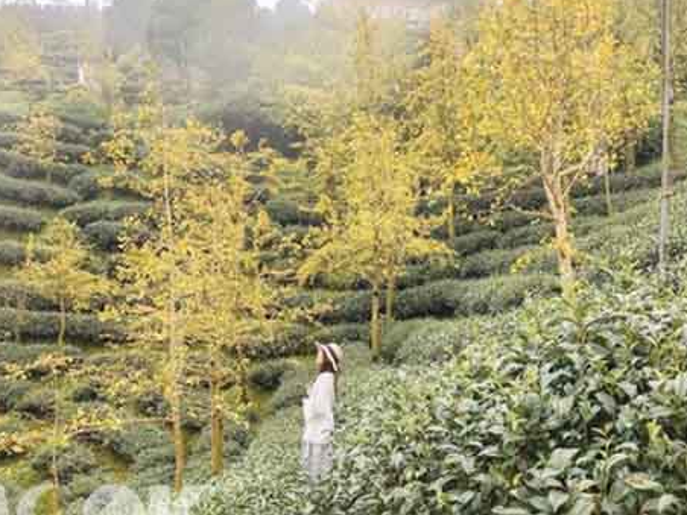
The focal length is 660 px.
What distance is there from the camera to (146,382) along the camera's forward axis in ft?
31.7

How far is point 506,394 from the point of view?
341 centimetres

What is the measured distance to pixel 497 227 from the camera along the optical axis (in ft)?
67.5

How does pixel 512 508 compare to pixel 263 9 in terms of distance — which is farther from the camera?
pixel 263 9

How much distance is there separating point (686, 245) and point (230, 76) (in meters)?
35.0

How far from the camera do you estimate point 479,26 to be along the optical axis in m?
10.5

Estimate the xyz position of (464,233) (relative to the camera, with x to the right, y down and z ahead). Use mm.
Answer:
(3947, -794, 21416)

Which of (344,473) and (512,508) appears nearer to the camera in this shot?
(512,508)

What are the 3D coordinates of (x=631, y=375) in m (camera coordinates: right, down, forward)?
(1.38, 0.57, 3.11)

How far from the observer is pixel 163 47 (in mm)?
45699

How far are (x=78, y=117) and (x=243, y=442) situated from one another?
25072 mm

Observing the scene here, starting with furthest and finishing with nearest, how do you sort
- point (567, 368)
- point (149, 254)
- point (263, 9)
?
1. point (263, 9)
2. point (149, 254)
3. point (567, 368)

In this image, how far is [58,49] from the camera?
5603 centimetres

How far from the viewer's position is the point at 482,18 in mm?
10753

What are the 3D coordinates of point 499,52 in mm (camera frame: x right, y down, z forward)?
(2422, -3188, 10186)

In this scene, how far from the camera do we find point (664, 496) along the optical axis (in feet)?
7.39

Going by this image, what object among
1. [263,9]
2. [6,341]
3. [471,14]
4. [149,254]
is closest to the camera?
[149,254]

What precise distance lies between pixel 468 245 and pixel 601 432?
1746 centimetres

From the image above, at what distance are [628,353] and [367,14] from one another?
24.4 metres

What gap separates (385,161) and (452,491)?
1270 cm

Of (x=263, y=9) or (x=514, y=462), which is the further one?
(x=263, y=9)

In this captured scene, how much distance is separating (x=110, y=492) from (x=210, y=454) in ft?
6.58

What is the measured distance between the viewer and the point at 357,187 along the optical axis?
15.5 metres
